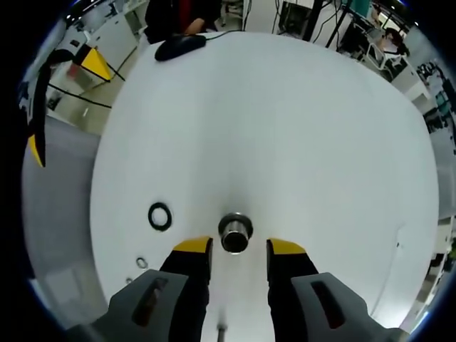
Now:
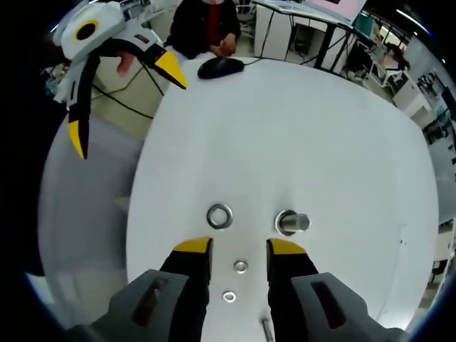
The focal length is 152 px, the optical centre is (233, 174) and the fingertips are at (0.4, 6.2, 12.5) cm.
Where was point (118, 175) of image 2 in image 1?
[80, 174]
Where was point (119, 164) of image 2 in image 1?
[80, 163]
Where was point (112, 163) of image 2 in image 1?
[74, 163]
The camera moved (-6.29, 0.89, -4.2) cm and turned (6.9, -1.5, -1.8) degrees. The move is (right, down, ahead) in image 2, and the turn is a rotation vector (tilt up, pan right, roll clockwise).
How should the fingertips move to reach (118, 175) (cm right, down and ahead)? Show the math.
Same point in image 1: (80, 174)
Lens distortion: too large to triangulate
Depth ≈ 21.0 cm
Right of the camera ≈ -20.1 cm
Down from the camera ≈ 0.2 cm
Offset = (right, down, depth) - fingertips = (-20.1, 0.2, 21.0) - (0.4, 6.2, 12.5) = (-20.5, -6.0, 8.5) cm
Between the fingers? no
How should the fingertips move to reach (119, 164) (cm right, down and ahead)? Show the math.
Same point in image 1: (80, 163)
Lens distortion: too large to triangulate
Depth ≈ 21.1 cm
Right of the camera ≈ -20.0 cm
Down from the camera ≈ -1.6 cm
Offset = (right, down, depth) - fingertips = (-20.0, -1.6, 21.1) - (0.4, 6.2, 12.5) = (-20.4, -7.8, 8.6) cm
Between the fingers? no
